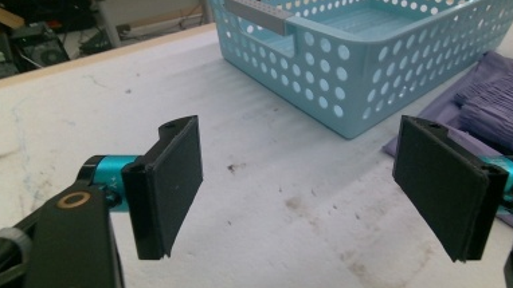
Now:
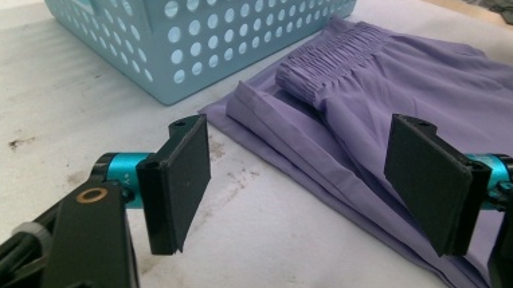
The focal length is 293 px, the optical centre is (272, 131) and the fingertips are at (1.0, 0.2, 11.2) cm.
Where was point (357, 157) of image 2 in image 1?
out of view
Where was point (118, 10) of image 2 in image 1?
[329, 54]
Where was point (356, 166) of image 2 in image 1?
out of view
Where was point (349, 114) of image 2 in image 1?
out of view
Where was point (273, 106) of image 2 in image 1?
[477, 146]
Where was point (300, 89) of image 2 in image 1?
[494, 128]
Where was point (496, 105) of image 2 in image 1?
out of view
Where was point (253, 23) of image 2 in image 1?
[427, 62]
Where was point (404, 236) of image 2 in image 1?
out of view
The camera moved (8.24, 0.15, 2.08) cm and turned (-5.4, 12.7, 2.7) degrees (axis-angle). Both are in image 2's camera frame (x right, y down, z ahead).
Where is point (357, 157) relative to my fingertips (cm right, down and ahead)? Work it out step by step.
Same point in image 1: out of view, so can't triangulate
Depth: about 16.8 cm
Right of the camera = (x - centre x) * depth / focal length = (357 - 272) * 16.8 / 293 = 4.9 cm
Down from the camera = (y - centre y) * depth / focal length = (157 - 131) * 16.8 / 293 = 1.5 cm
Offset = (right, down, depth) - fingertips = (4.9, 1.5, 16.8) - (1.0, 0.2, 11.2) = (3.9, 1.3, 5.6) cm
Between the fingers? no
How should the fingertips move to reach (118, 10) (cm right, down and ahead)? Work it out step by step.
Same point in image 1: (329, 54)
Lens distortion: small
Without the rotation = (329, 54) rotated by (5.4, -12.7, -2.7) degrees = (260, 24)
Parallax in x = 260 - 118 = 142 px
Pixels from centre = 260 - 272 = -12 px
Depth = (focal length * move right - pixels from centre * move ahead) / parallax = (293 * 8.24 - (-12) * 2.08) / 142 = (2414.32 - (-24.96)) / 142 = 2439.28 / 142 = 17.2 cm
Right of the camera = (x - centre x) * depth / focal length = (118 - 272) * 17.2 / 293 = -9.0 cm
Down from the camera = (y - centre y) * depth / focal length = (10 - 131) * 17.2 / 293 = -7.1 cm
Offset = (right, down, depth) - fingertips = (-9.0, -7.1, 17.2) - (1.0, 0.2, 11.2) = (-10.0, -7.3, 6.0) cm
Between the fingers? no
